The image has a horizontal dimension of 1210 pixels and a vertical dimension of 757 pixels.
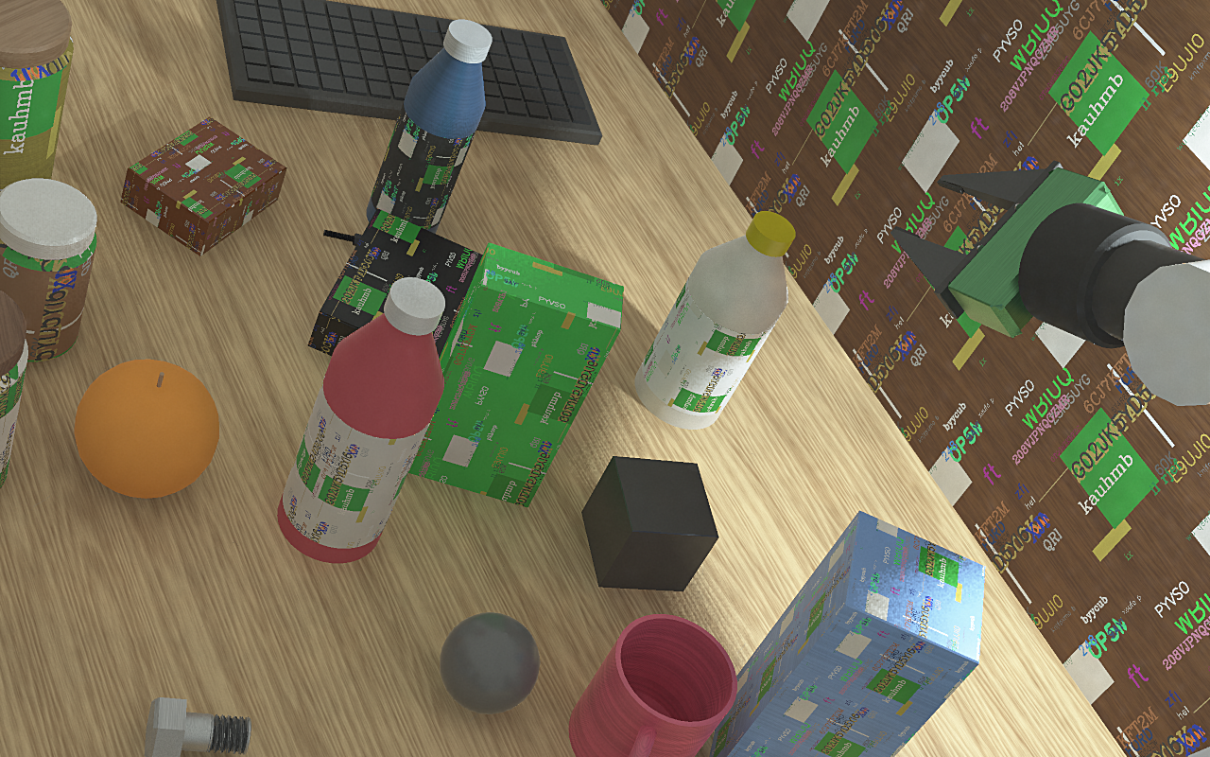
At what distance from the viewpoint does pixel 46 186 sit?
0.952m

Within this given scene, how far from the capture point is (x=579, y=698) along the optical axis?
0.956 m

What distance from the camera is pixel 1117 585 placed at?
1.090 meters

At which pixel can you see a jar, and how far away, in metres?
(46, 260), 0.935 metres

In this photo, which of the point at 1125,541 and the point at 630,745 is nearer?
the point at 630,745

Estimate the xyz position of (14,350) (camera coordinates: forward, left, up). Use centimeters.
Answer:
(83.9, 30.1, 1.4)

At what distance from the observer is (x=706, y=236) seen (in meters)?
1.327

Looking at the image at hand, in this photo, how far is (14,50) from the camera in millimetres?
974

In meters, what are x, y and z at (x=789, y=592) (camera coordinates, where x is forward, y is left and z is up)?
(1.091, -0.123, -0.142)

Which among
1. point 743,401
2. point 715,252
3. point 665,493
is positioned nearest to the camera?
point 665,493

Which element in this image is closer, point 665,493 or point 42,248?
point 42,248

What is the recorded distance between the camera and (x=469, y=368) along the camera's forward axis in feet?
3.198

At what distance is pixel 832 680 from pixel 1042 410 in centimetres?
34.1

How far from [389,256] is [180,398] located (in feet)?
0.793

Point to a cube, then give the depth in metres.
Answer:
[648,524], 1.003 metres

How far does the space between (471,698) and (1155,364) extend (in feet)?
1.326

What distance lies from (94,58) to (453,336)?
414 mm

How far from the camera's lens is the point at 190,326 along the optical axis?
1059mm

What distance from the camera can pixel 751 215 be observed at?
4.484 ft
